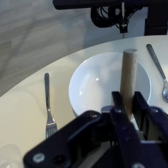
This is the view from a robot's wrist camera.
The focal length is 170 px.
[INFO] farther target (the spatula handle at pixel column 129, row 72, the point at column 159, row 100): point at column 159, row 100
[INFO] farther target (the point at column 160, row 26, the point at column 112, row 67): point at column 160, row 26
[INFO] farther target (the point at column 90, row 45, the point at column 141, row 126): point at column 90, row 45
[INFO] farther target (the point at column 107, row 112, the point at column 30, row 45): point at column 30, row 45
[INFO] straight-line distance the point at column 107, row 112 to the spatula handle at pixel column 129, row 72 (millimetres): 42
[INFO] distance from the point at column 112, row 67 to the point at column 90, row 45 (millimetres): 1084
